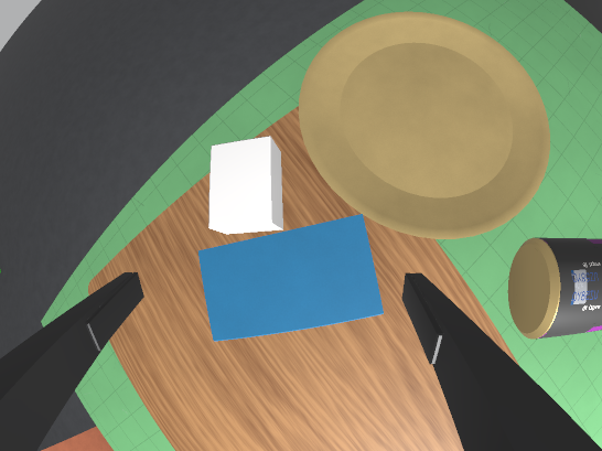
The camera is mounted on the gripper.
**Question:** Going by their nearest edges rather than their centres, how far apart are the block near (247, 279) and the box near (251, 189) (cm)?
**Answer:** 1

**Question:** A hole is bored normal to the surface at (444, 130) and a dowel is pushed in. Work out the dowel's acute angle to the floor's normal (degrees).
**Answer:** 0

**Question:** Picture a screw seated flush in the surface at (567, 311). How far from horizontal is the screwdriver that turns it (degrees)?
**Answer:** 66

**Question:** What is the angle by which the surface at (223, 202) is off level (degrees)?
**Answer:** 0

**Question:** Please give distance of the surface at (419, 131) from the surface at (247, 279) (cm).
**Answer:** 16

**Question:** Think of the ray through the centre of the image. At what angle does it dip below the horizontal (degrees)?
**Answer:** 76

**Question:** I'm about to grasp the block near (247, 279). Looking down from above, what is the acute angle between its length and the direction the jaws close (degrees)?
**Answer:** 11

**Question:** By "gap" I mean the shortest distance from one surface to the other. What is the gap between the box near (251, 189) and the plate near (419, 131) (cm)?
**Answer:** 2

